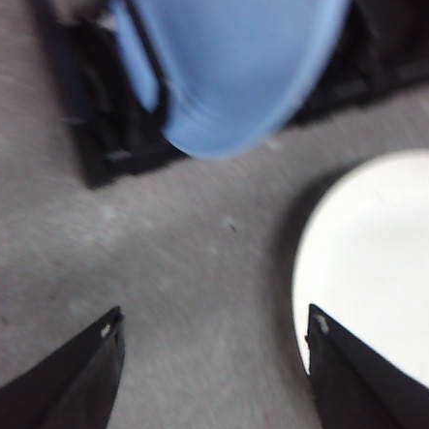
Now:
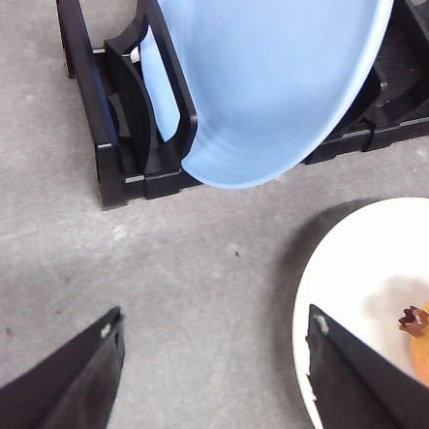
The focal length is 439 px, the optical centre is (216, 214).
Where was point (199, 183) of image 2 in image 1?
[185, 154]
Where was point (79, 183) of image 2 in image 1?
[64, 164]
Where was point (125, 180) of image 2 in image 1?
[110, 158]
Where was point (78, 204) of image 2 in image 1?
[64, 186]
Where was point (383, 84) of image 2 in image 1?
[375, 32]
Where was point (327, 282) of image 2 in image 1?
[327, 249]
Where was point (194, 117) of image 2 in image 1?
[170, 85]
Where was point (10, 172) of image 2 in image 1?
out of view
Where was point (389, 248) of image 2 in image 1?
[393, 209]
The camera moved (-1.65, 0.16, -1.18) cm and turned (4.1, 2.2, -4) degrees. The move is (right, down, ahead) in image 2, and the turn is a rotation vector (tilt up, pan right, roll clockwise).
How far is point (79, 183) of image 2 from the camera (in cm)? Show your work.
In image 1: (64, 164)
Lens distortion: small
With the camera's turn undone = (64, 164) rotated by (-4.1, -2.2, 4) degrees = (49, 184)
Parallax in x = 49 - 79 = -30 px
Pixels from centre = 49 - 216 = -167 px
Depth = (focal length * move right - pixels from centre * move ahead) / parallax = (439 * (-1.65) - (-167) * (-1.18)) / (-30) = (-724.35 - 197.06) / (-30) = -921.41 / (-30) = 30.7 cm
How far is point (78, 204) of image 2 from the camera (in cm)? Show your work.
In image 1: (64, 186)
Lens distortion: small
With the camera's turn undone = (64, 186) rotated by (-4.1, -2.2, 4) degrees = (47, 206)
Parallax in x = 47 - 78 = -31 px
Pixels from centre = 47 - 216 = -169 px
Depth = (focal length * move right - pixels from centre * move ahead) / parallax = (439 * (-1.65) - (-169) * (-1.18)) / (-31) = (-724.35 - 199.42) / (-31) = -923.77 / (-31) = 29.8 cm
